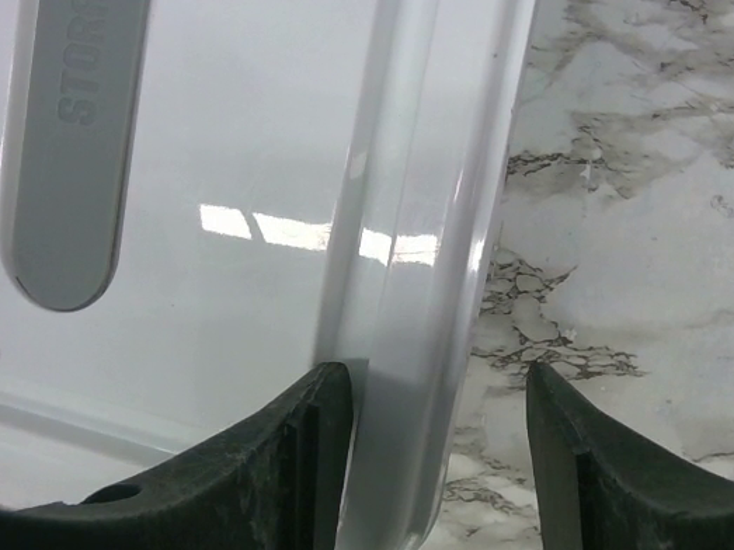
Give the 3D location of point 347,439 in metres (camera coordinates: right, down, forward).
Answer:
(-0.004, 0.038, 0.140)

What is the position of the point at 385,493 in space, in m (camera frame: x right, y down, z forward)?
(0.005, 0.052, 0.144)

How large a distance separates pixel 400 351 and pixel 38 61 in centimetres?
11.8

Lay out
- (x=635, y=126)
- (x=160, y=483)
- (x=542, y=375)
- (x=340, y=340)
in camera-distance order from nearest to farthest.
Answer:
(x=160, y=483)
(x=542, y=375)
(x=340, y=340)
(x=635, y=126)

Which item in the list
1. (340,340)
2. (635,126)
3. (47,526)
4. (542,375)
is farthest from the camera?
(635,126)

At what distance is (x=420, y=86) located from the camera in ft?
0.444

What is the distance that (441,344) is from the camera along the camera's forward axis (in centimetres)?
13.9

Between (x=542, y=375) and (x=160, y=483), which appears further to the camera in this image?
(x=542, y=375)

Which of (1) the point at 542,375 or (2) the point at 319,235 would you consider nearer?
(1) the point at 542,375

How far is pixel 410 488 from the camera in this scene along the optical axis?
0.471ft

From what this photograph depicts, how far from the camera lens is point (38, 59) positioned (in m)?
0.168

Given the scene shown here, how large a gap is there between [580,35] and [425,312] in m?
0.195

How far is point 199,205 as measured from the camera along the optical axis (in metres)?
0.154

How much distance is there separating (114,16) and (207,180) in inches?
1.85

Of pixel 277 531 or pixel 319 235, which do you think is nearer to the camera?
pixel 277 531

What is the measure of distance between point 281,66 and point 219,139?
0.074 ft

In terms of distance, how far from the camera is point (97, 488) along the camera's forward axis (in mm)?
171

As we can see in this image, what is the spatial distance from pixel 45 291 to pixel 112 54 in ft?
0.206

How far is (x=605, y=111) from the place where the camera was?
266mm

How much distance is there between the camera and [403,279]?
0.139 metres

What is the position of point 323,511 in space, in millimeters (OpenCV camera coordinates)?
(-8, 45, 118)

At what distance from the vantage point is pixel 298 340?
147mm

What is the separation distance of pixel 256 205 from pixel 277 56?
1.35 inches
